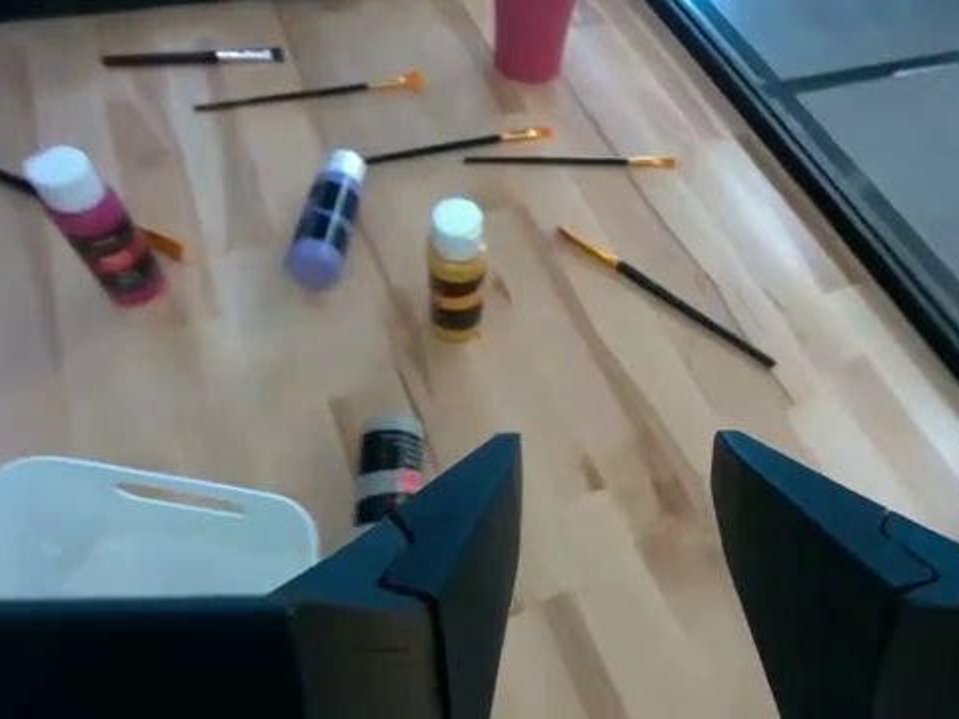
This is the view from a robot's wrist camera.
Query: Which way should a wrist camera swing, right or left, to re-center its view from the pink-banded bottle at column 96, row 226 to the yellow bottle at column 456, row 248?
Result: right
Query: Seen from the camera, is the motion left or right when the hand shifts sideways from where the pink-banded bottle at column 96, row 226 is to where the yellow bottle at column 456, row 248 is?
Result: right
